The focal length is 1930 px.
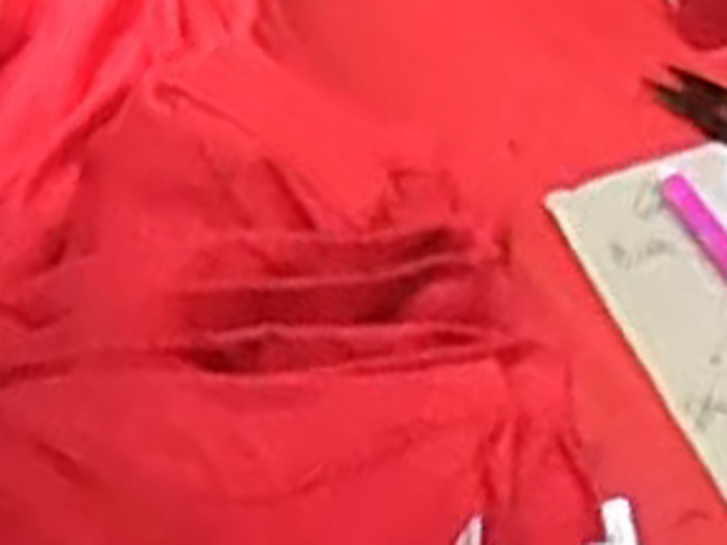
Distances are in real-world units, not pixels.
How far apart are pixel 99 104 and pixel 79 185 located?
0.183ft

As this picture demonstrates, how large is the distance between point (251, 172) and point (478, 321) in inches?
3.24

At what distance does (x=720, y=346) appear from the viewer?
62.9cm

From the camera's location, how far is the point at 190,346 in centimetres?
55.3

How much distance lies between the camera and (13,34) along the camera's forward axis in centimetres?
64.0

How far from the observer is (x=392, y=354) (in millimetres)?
568

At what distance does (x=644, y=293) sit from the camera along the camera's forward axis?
0.65 metres

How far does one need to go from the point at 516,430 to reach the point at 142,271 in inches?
4.56

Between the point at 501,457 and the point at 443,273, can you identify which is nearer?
the point at 501,457

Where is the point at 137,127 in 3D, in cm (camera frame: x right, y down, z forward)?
(-6.8, -4.4, 58.9)

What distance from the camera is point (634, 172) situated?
687 mm

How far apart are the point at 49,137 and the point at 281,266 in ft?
0.38

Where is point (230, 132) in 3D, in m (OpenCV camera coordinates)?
(-0.039, -0.041, 0.569)

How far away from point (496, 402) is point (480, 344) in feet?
0.12

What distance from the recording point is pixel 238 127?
1.867 ft

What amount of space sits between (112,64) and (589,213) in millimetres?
171

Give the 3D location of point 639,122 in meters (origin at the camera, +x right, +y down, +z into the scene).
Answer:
(0.104, -0.056, 0.719)

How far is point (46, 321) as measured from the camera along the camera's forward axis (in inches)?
21.99

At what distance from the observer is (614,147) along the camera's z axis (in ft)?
2.39

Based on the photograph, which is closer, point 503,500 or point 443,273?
point 503,500
